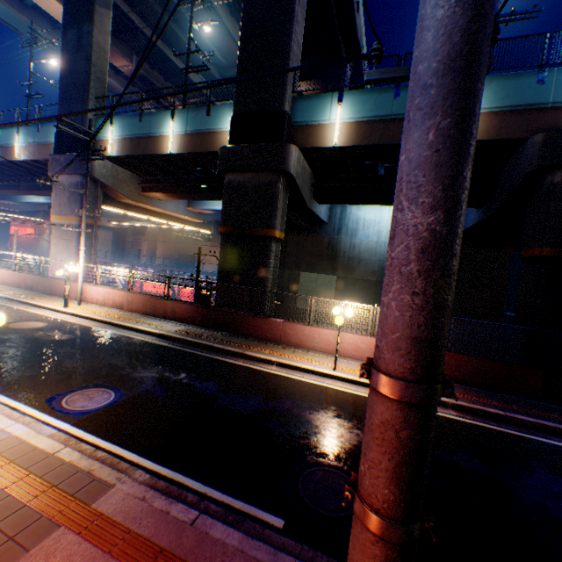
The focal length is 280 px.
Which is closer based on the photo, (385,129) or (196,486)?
(196,486)

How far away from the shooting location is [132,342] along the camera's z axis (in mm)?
10977

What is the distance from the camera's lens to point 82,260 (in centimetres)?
1542

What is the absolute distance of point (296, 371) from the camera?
9.77m

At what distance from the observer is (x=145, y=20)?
2522cm

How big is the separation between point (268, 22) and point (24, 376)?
1764 cm

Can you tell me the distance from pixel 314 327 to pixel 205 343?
448cm

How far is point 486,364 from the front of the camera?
377 inches

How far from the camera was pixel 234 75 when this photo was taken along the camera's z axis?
1220 inches

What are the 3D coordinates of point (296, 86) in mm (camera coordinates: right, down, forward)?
(793, -10031, 14492)

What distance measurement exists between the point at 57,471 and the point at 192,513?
7.41 feet

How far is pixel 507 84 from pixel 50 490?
58.0ft

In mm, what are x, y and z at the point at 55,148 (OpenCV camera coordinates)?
(-15568, -9134, 19422)

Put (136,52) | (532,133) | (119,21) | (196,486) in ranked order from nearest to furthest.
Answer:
(196,486), (532,133), (119,21), (136,52)

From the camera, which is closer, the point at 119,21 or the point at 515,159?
the point at 515,159

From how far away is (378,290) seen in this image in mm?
21281

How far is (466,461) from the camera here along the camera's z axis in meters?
5.89

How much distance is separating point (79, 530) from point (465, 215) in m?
22.6

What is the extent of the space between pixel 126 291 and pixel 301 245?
13.3 meters

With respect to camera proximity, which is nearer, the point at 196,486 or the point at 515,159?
the point at 196,486

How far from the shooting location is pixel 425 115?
803 millimetres

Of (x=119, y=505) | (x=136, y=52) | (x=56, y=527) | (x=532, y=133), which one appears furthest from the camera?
(x=136, y=52)

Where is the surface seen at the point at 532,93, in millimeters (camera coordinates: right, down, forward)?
(9674, -7209, 10805)
